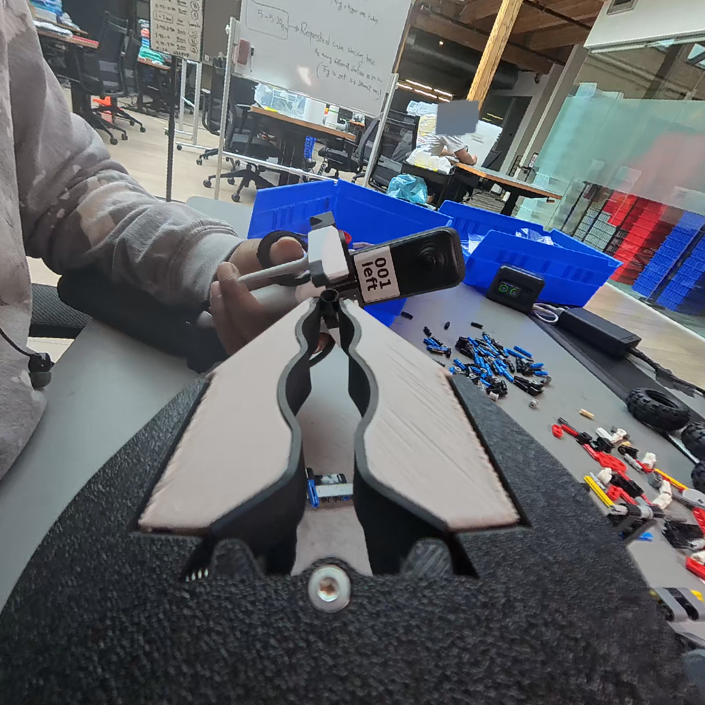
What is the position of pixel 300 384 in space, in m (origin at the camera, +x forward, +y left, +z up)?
(0.104, 0.014, -0.008)

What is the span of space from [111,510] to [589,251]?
907 millimetres

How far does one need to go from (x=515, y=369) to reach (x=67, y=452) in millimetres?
436

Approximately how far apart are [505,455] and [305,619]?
0.157 ft

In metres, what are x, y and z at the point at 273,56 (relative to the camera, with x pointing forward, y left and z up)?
(2.047, 0.443, 1.645)

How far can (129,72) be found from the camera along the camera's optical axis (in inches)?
162.40

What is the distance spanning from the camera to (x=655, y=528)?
308 millimetres

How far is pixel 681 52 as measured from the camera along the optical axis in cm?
418.4

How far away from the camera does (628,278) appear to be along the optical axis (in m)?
4.643

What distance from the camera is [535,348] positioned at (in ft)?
1.767

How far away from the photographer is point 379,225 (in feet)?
2.232

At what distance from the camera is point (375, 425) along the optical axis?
0.273 ft

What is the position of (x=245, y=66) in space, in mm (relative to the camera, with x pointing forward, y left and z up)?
(2042, 598, 1591)

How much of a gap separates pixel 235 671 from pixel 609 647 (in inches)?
1.87

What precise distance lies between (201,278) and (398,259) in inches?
6.28

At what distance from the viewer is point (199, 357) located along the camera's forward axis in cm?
31.2

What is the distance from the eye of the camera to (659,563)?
0.916 ft
